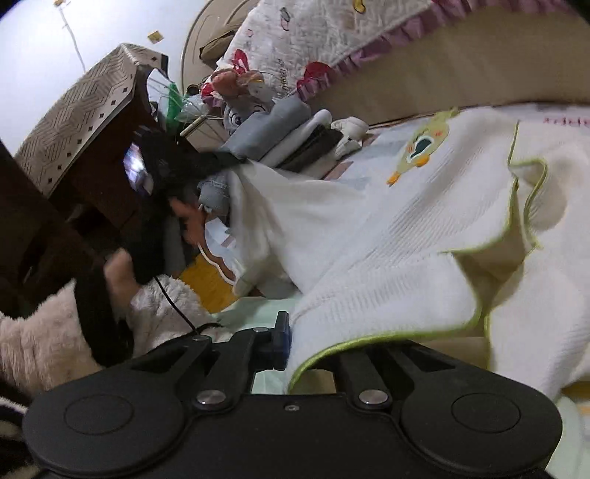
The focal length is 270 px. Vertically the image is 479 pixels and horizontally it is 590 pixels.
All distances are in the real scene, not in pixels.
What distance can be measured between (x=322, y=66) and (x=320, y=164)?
31.9cm

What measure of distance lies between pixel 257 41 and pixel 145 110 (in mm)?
466

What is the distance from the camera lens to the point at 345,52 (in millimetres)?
534

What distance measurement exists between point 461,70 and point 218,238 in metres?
0.798

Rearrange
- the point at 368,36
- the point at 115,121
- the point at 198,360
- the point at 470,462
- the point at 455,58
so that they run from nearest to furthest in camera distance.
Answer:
the point at 470,462 → the point at 198,360 → the point at 455,58 → the point at 368,36 → the point at 115,121

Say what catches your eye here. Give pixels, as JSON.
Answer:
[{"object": "fluffy beige sleeve", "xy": [44, 331]}]

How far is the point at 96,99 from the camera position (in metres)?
0.605

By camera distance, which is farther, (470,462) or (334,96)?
(334,96)

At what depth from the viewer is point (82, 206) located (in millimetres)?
793

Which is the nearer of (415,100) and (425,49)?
(425,49)

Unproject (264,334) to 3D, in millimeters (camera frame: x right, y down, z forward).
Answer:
(-10, 28, 104)

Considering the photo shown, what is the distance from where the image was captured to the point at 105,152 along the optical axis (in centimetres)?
72.2

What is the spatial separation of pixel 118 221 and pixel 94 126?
1.133 feet

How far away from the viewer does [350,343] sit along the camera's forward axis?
8.8cm

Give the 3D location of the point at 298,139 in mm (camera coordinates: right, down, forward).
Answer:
(18, -286, 600)

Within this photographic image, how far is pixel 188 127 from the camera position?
1.022 meters

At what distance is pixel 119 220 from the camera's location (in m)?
0.801

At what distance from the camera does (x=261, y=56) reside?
30.94 inches
